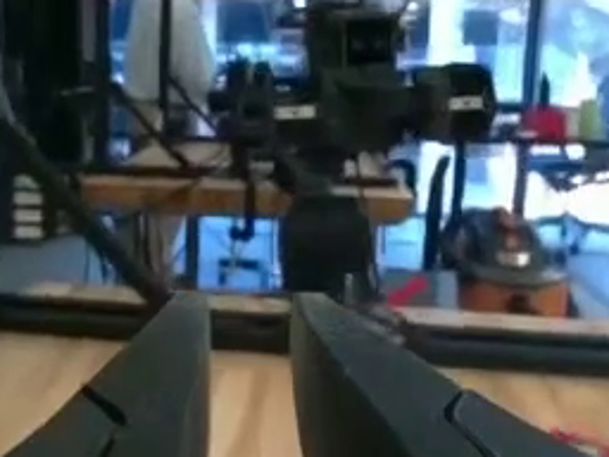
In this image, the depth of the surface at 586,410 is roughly 28.1 inches.
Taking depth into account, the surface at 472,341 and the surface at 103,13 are 85.8 inches apart.
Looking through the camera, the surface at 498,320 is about 37.0 inches away.
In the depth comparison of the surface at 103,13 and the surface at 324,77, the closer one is the surface at 324,77.
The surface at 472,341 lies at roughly 32.2 inches from the camera.
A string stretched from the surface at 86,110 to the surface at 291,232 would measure 75.2 inches.
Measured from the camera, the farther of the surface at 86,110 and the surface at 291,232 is the surface at 86,110.
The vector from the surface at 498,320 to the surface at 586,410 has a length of 9.2 inches.
